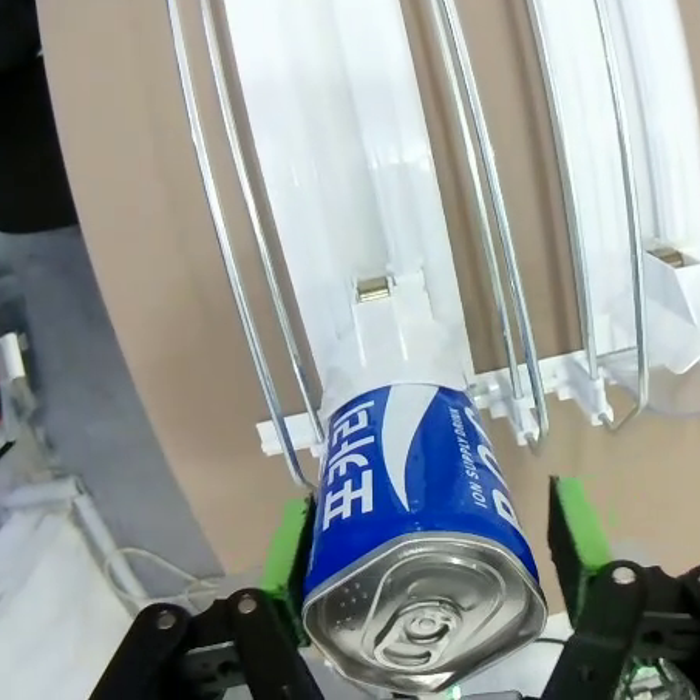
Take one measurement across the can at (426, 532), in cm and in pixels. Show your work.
Physical size ≈ 4.7 cm
Endpoints: (303, 579), (510, 501)
Apparent size = √((510 − 303)² + (579 − 501)²) = 221 px
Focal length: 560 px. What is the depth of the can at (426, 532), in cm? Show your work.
Depth = focal length × physical size ÷ apparent size = 560 × 4.7 ÷ 221 = 11.9 cm
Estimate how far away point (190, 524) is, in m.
1.33
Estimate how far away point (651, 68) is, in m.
0.19
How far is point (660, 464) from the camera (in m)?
0.27
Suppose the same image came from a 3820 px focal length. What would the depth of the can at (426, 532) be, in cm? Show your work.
Depth = focal length × physical size ÷ apparent size = 3820 × 4.7 ÷ 221 = 81.2 cm
